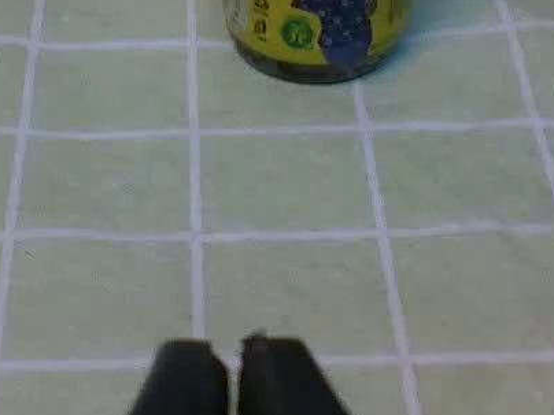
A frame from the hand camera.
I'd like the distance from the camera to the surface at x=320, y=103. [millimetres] 353 mm.
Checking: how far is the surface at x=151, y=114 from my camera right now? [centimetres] 34.7 cm.
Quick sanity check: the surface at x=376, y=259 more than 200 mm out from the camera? Yes.
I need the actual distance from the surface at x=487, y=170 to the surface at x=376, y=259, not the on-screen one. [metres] 0.045 m.
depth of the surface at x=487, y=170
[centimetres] 33.5 cm.
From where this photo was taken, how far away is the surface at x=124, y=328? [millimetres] 295 mm.
